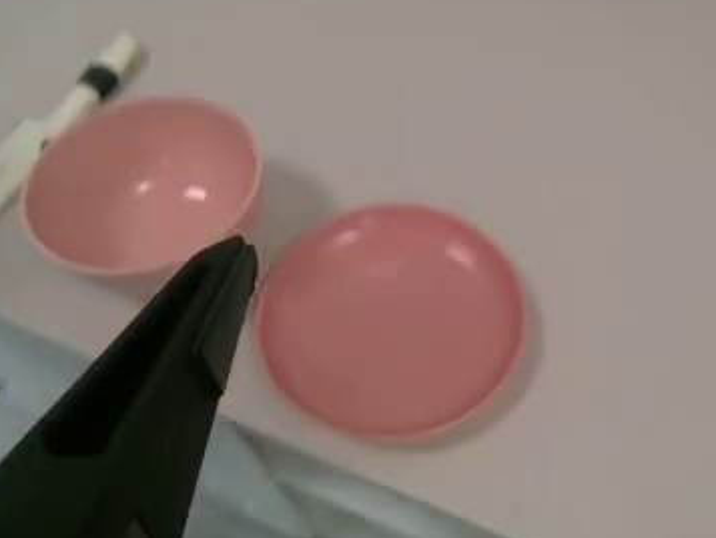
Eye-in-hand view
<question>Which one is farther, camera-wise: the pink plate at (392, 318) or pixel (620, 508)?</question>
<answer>That's the pink plate at (392, 318).</answer>
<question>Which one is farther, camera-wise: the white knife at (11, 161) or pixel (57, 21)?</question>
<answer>That's pixel (57, 21).</answer>
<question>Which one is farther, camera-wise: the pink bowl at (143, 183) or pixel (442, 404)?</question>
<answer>That's the pink bowl at (143, 183).</answer>
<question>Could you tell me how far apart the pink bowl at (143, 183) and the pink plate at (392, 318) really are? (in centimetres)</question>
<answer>21.1 centimetres</answer>
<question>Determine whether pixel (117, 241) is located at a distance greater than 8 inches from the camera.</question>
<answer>yes</answer>
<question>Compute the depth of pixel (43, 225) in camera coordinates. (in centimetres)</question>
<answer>45.5 centimetres, roughly.</answer>
